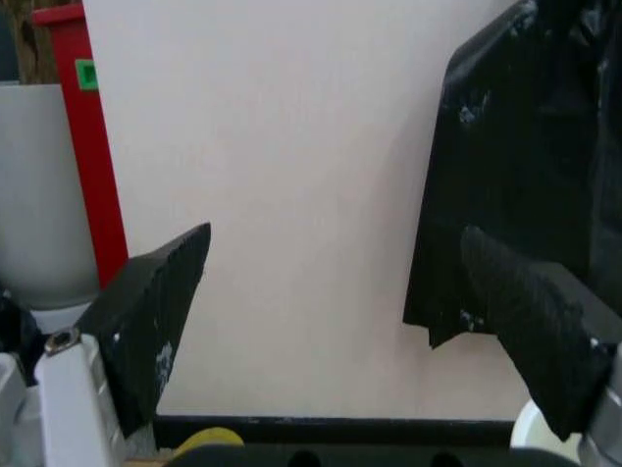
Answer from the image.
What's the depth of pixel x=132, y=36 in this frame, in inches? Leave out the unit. 17.0
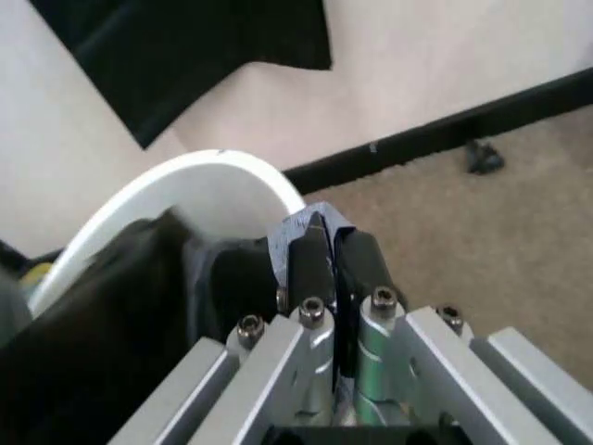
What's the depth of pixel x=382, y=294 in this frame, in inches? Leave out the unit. 3.7
